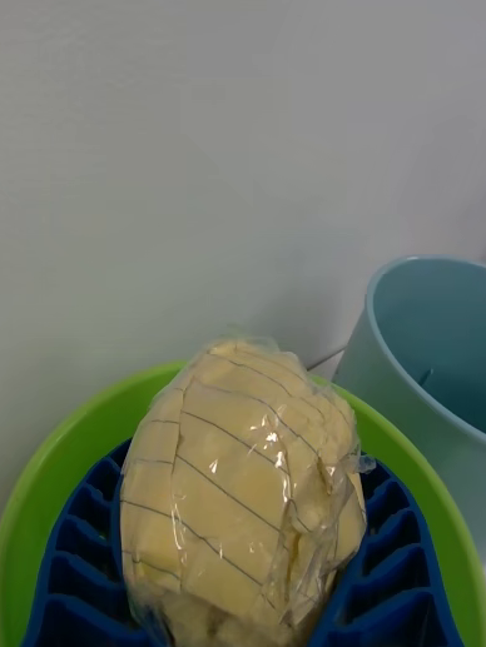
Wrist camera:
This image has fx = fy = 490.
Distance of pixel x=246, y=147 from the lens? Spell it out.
Twenty-eight centimetres
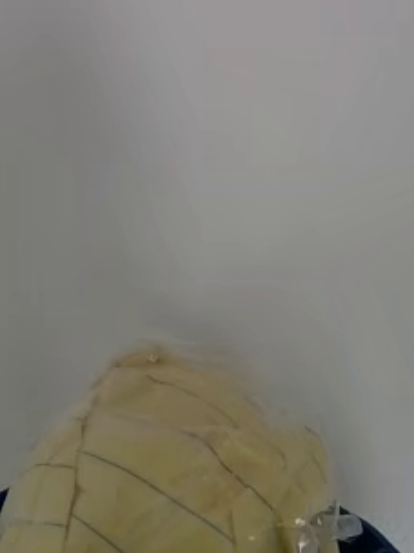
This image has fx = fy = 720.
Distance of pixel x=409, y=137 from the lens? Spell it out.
Seventeen centimetres
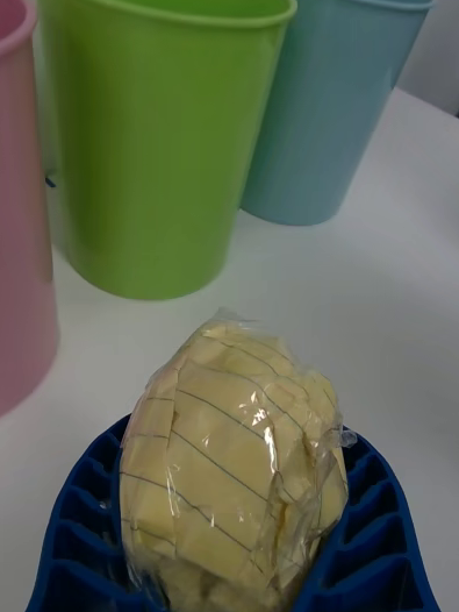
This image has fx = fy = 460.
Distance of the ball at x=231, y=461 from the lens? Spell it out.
Nine centimetres
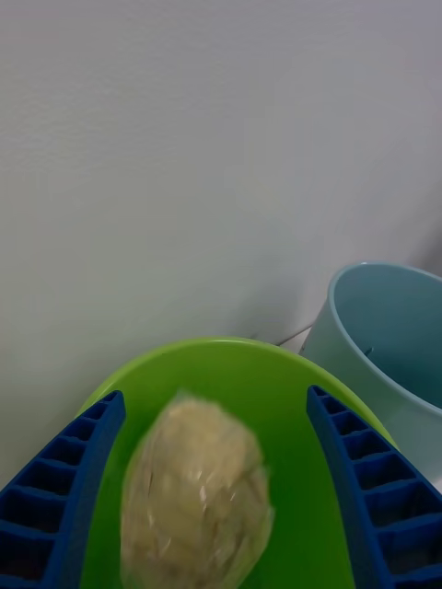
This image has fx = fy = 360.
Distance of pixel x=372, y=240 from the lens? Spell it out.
Fifty-four centimetres
